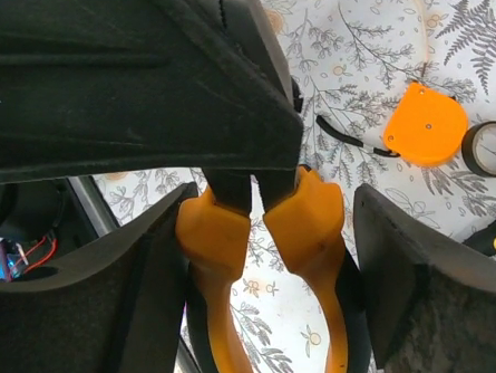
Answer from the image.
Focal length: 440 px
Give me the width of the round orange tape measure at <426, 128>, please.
0.057 m
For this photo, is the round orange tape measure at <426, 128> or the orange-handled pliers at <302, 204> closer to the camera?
the orange-handled pliers
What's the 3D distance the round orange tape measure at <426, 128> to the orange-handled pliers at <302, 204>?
0.256 m
